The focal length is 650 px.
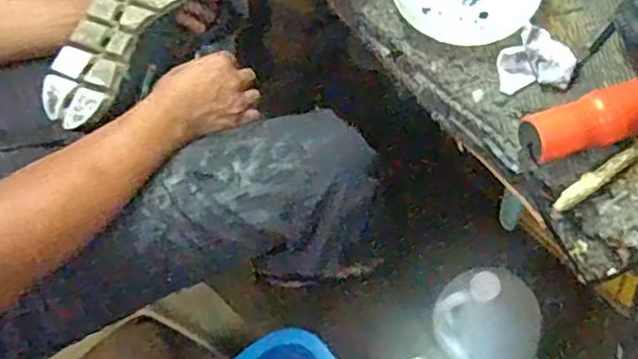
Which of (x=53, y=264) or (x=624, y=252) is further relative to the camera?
(x=53, y=264)

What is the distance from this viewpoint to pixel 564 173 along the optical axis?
0.52m

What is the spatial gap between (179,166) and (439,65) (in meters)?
0.28

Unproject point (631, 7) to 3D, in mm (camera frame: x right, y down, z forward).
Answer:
(277, -153, 533)

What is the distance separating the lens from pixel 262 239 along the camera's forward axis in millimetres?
715

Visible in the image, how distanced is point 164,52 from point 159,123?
0.571 ft

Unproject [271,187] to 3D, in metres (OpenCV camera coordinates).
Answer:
(-0.044, 0.007, 0.704)

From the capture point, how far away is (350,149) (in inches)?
29.55

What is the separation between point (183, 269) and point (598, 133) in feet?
1.45

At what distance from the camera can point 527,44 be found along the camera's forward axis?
0.57 meters

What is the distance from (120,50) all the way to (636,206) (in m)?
0.59

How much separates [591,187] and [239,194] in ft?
1.17

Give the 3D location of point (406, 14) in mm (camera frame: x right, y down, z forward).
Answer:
(87, -162, 630)

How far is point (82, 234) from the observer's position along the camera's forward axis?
2.165ft

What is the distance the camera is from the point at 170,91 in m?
0.72

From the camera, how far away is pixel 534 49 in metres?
0.57

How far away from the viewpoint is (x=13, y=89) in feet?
2.66

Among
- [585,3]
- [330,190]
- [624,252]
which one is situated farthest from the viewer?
[330,190]

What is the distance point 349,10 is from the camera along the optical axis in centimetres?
71.0

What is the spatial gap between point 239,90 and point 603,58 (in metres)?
0.40

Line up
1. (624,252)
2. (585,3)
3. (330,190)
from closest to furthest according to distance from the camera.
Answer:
1. (624,252)
2. (585,3)
3. (330,190)

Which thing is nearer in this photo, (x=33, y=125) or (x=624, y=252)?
(x=624, y=252)
